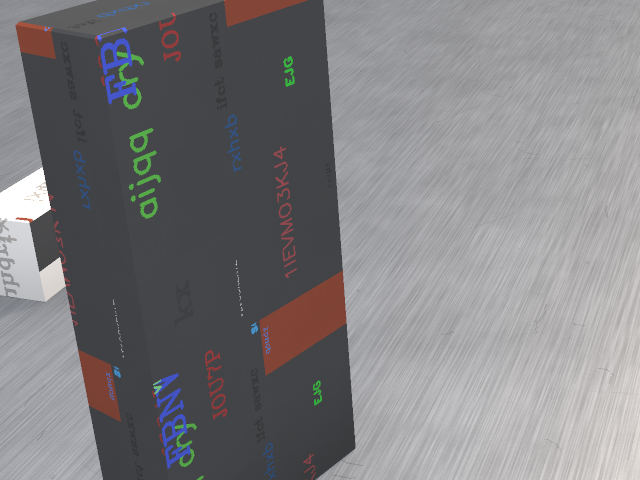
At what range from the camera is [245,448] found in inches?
13.90

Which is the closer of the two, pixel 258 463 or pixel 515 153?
pixel 258 463

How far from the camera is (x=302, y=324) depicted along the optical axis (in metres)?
0.361

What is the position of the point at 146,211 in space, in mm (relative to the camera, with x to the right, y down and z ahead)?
(-47, -8, 297)

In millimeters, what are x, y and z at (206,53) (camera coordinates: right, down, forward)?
(-31, -51, 301)

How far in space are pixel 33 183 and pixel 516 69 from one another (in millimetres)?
405

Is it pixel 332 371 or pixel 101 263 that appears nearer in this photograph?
pixel 101 263

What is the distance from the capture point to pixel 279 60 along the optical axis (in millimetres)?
324

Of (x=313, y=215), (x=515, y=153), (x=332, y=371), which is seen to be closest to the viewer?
(x=313, y=215)

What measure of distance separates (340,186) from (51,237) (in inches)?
7.08

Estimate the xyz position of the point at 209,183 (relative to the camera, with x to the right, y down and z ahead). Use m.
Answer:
(-0.032, -0.016, 0.313)

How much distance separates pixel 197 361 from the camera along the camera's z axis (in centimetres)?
32.6

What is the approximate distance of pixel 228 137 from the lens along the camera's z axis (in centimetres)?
31.5

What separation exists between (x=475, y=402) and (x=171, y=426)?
0.145 meters

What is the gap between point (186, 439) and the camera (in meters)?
0.330

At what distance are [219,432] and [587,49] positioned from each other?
0.600 m

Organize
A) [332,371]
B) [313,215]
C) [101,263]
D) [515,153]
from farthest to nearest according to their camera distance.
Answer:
[515,153] → [332,371] → [313,215] → [101,263]

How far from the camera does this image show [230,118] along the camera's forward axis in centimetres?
31.4

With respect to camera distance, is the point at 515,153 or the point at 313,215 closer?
the point at 313,215

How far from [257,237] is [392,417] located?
0.391ft

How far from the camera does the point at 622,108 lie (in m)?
0.721

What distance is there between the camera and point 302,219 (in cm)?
34.9

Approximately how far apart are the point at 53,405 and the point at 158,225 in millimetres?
172
